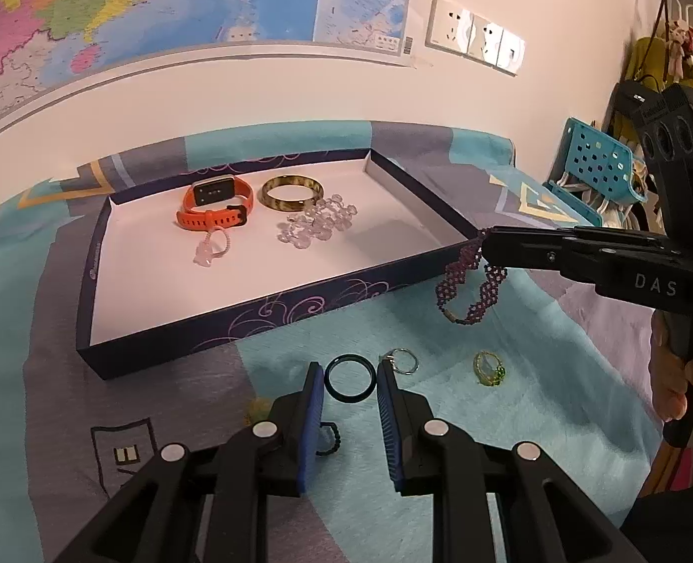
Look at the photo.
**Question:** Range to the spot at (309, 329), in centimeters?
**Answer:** 18.6 centimeters

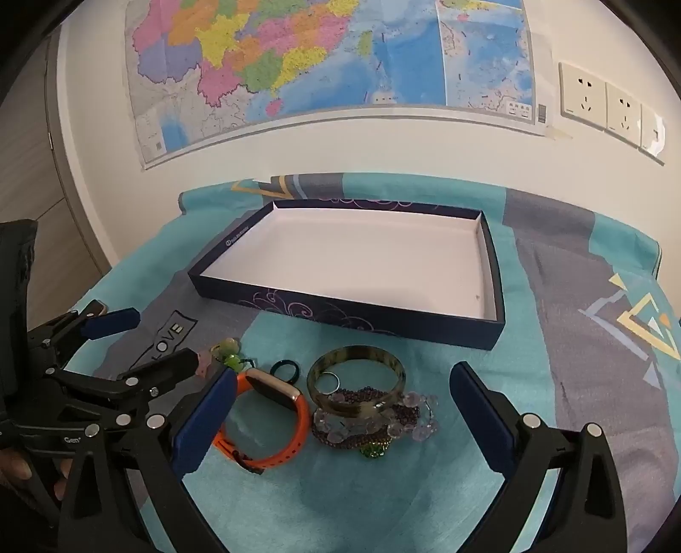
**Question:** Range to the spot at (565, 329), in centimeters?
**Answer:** 16.7 centimeters

